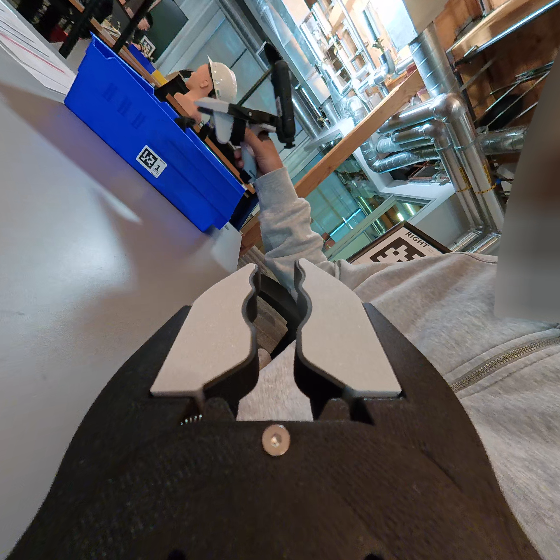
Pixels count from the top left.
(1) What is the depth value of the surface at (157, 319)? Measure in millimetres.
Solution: 201 millimetres.
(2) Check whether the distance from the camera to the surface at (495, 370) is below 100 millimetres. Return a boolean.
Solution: False
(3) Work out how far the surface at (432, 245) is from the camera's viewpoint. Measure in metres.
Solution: 0.859 metres.
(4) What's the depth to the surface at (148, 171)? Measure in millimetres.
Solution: 393 millimetres.
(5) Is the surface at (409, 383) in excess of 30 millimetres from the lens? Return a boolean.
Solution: True
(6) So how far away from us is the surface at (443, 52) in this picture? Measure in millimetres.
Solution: 2065 millimetres.
